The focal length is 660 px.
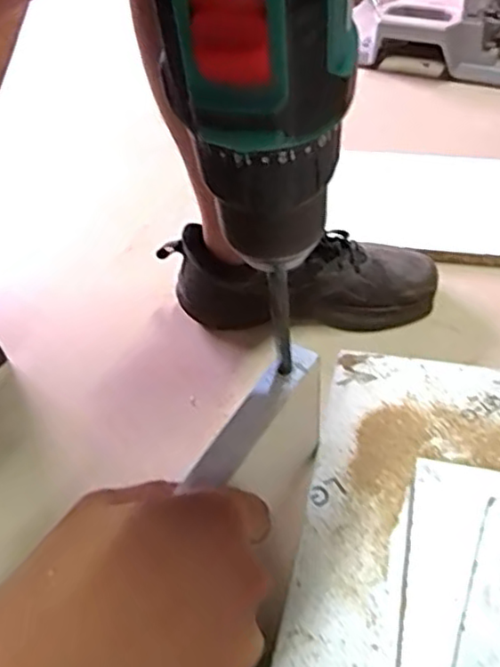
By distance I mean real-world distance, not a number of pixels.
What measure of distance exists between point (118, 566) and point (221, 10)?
18.4 cm

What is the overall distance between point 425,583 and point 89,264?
2.066 ft

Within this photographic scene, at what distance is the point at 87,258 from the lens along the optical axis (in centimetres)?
82.9

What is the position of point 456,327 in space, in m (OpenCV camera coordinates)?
(0.227, -0.007, 0.714)

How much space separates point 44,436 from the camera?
0.678m

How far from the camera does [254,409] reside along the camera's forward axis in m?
0.315

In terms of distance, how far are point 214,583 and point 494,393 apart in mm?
236

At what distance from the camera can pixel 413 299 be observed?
0.703 m

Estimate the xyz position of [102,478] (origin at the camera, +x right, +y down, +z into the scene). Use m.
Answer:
(-0.137, 0.136, 0.625)

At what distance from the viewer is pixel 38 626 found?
213 millimetres

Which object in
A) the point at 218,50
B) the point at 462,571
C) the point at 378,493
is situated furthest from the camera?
the point at 378,493

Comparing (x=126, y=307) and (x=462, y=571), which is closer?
(x=462, y=571)

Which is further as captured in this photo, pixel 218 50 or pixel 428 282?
pixel 428 282

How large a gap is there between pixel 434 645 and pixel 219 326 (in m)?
0.485

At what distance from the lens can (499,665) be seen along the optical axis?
0.890 feet

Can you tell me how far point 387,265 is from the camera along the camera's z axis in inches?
27.86

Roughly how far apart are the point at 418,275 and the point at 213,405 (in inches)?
10.24

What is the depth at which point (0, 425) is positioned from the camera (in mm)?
697

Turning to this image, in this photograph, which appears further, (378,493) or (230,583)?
(378,493)

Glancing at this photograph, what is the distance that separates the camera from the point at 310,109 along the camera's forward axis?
0.170 meters

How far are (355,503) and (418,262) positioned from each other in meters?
0.413

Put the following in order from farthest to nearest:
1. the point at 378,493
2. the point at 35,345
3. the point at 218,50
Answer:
1. the point at 35,345
2. the point at 378,493
3. the point at 218,50

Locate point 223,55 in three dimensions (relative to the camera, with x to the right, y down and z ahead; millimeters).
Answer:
(-6, -66, 153)
